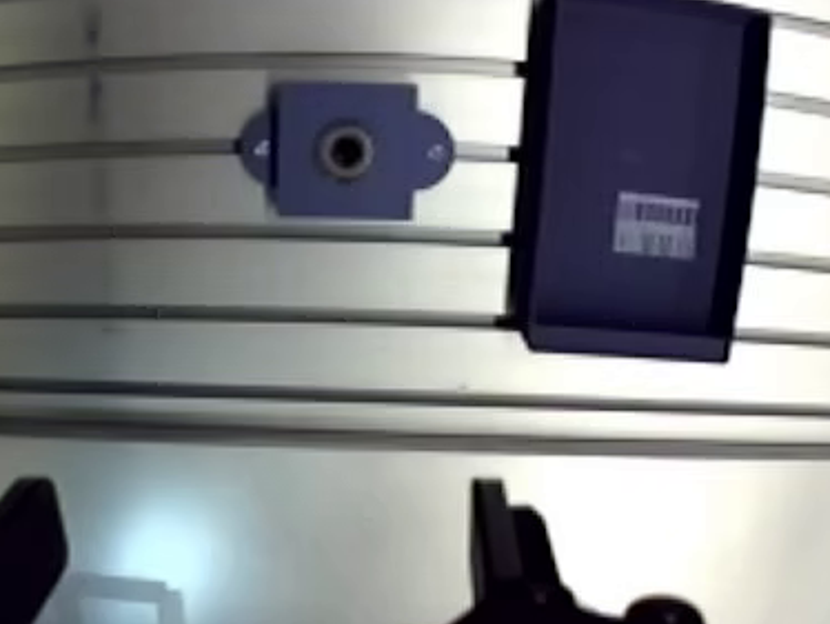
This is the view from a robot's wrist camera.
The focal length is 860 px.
1. Quick check: width of the white barcode label located at (658,218)?
Side to side, the width of the white barcode label located at (658,218) is about 3.6 centimetres.
2. what depth is the white barcode label located at (658,218) at
The estimated depth of the white barcode label located at (658,218) from the camera is 47.7 centimetres.
